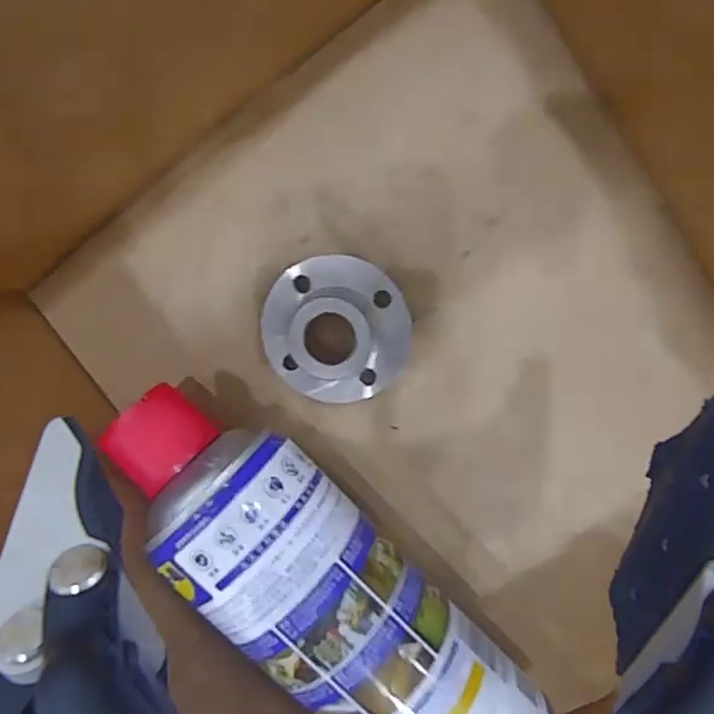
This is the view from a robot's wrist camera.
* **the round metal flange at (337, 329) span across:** 56 mm
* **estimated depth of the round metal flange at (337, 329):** 214 mm
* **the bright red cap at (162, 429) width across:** 32 mm
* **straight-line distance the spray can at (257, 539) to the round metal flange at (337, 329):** 82 mm
